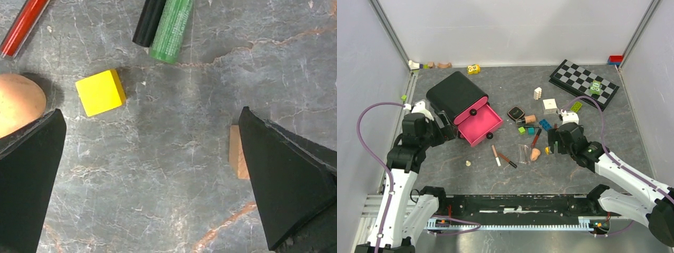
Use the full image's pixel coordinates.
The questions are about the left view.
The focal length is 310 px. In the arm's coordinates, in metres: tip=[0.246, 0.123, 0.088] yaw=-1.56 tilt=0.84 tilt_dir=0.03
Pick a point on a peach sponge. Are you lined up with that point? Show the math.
Peach sponge: pixel (10, 106)
Spot straight below the gripper: (155, 99)
Offset right in the image ~ -0.091 m
Offset up in the image ~ -0.001 m
Image right, in the arm's axes = (cos(yaw), sin(yaw)) = (cos(-1.56), sin(-1.56)) = (0.011, -1.000)
Image up, in the arm's axes = (-sin(yaw), cos(yaw)) = (1.000, 0.011)
Move = offset right * image right + offset up * image up = -0.091 * (0.011, -1.000) + (-0.001) * (1.000, 0.011) = (-0.002, 0.091) m
Target = tip + move = (0.246, 0.123) + (-0.002, 0.091) = (0.244, 0.214) m
Length of the move = sqrt((-0.002)**2 + 0.091**2) = 0.091 m
Lined up (within 0.02 m)? 0.091 >= 0.02, so no
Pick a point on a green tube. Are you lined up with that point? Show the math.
Green tube: pixel (176, 13)
Spot straight below the gripper: (155, 99)
Offset right in the image ~ 0.015 m
Offset up in the image ~ 0.060 m
Image right, in the arm's axes = (cos(yaw), sin(yaw)) = (cos(-1.56), sin(-1.56)) = (0.011, -1.000)
Image up, in the arm's axes = (-sin(yaw), cos(yaw)) = (1.000, 0.011)
Move = offset right * image right + offset up * image up = 0.015 * (0.011, -1.000) + 0.060 * (1.000, 0.011) = (0.060, -0.014) m
Target = tip + move = (0.246, 0.123) + (0.060, -0.014) = (0.306, 0.109) m
Length of the move = sqrt(0.060**2 + (-0.014)**2) = 0.062 m
Lined up (within 0.02 m)? 0.062 >= 0.02, so no
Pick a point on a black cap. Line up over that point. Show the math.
Black cap: pixel (151, 16)
Spot straight below the gripper: (155, 99)
Offset right in the image ~ -0.002 m
Offset up in the image ~ 0.058 m
Image right, in the arm's axes = (cos(yaw), sin(yaw)) = (cos(-1.56), sin(-1.56)) = (0.011, -1.000)
Image up, in the arm's axes = (-sin(yaw), cos(yaw)) = (1.000, 0.011)
Move = offset right * image right + offset up * image up = -0.002 * (0.011, -1.000) + 0.058 * (1.000, 0.011) = (0.058, 0.003) m
Target = tip + move = (0.246, 0.123) + (0.058, 0.003) = (0.304, 0.126) m
Length of the move = sqrt(0.058**2 + 0.003**2) = 0.058 m
Lined up before moving (within 0.02 m)? 0.058 >= 0.02, so no
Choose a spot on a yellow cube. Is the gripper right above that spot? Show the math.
Yellow cube: pixel (99, 92)
Spot straight below the gripper: (155, 99)
Offset right in the image ~ -0.036 m
Offset up in the image ~ 0.007 m
Image right, in the arm's axes = (cos(yaw), sin(yaw)) = (cos(-1.56), sin(-1.56)) = (0.011, -1.000)
Image up, in the arm's axes = (-sin(yaw), cos(yaw)) = (1.000, 0.011)
Move = offset right * image right + offset up * image up = -0.036 * (0.011, -1.000) + 0.007 * (1.000, 0.011) = (0.007, 0.036) m
Target = tip + move = (0.246, 0.123) + (0.007, 0.036) = (0.253, 0.159) m
Length of the move = sqrt(0.007**2 + 0.036**2) = 0.037 m
Lined up (within 0.02 m)? 0.037 >= 0.02, so no
